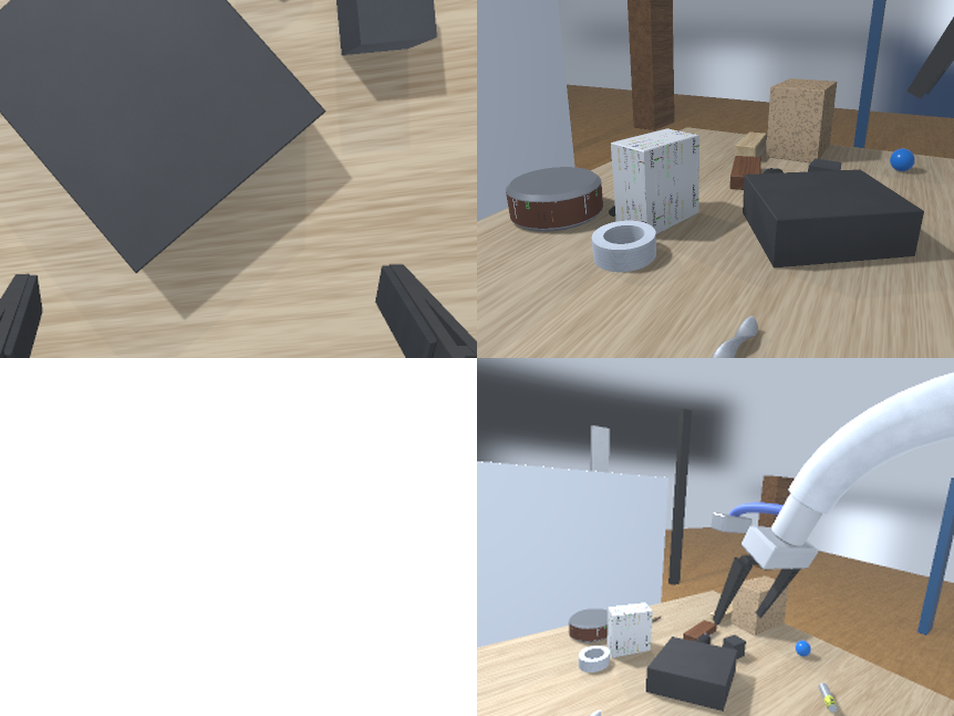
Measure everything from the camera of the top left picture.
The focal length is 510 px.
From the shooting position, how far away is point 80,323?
253 mm

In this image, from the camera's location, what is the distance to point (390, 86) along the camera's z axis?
0.25 meters

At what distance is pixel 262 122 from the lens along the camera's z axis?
0.678 feet

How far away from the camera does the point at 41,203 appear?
245 mm

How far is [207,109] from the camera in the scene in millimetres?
205

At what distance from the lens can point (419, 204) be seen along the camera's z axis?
10.12 inches

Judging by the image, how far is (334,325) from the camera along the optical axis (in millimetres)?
260

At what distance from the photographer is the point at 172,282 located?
0.831 feet
